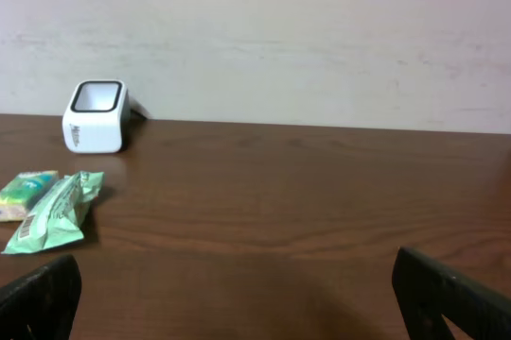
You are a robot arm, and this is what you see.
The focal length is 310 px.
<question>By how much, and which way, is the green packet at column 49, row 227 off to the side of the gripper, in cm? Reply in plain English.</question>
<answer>My estimate is 17.8 centimetres to the left.</answer>
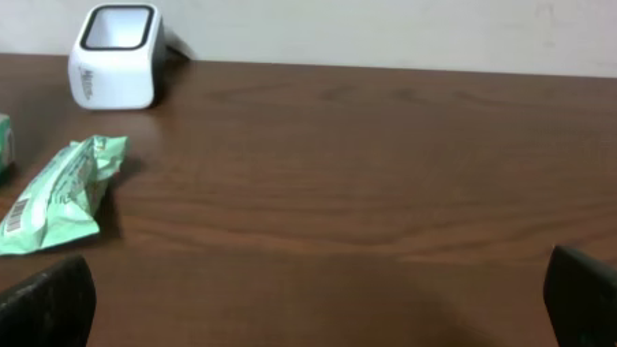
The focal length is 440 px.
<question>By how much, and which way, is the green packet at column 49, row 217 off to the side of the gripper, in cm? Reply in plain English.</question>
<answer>My estimate is 17.8 centimetres to the left.</answer>
